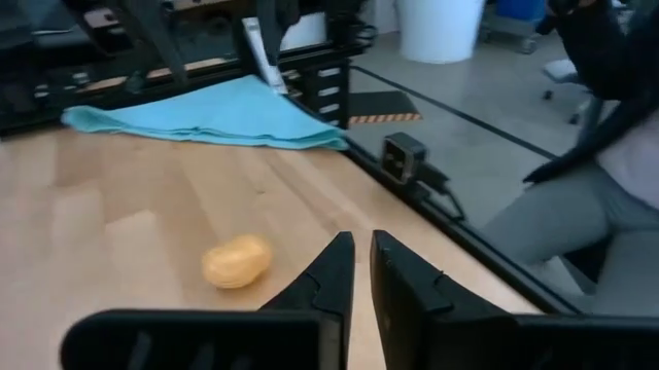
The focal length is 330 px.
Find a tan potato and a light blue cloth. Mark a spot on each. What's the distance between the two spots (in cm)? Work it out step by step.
Tan potato: at (234, 262), depth ≈ 26.0 cm
Light blue cloth: at (234, 113), depth ≈ 52.2 cm
Gap across the image ≈ 19.2 cm
Depth gap = 52.2 - 26.0 = 26.2 cm
Distance = √(gap across the image² + depth gap²) = √(19.2² + 26.2²) = 32.5 cm
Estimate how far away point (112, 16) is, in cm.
23.7
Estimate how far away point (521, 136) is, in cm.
210.0
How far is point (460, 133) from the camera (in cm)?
214.3
